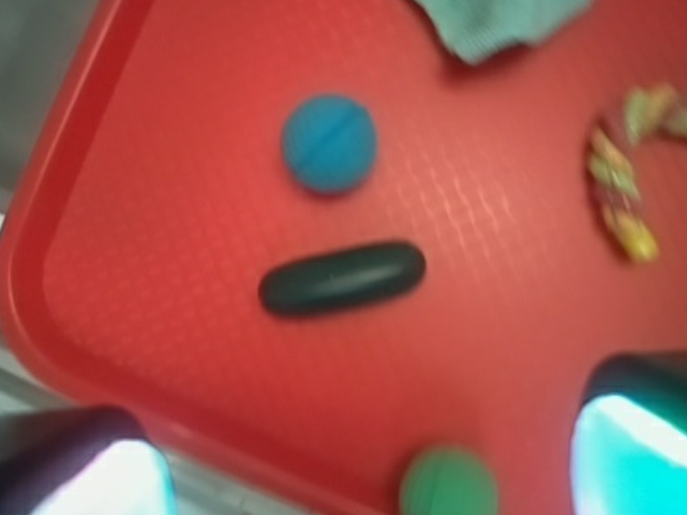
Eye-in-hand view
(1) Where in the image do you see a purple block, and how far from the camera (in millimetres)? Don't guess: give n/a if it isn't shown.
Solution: n/a
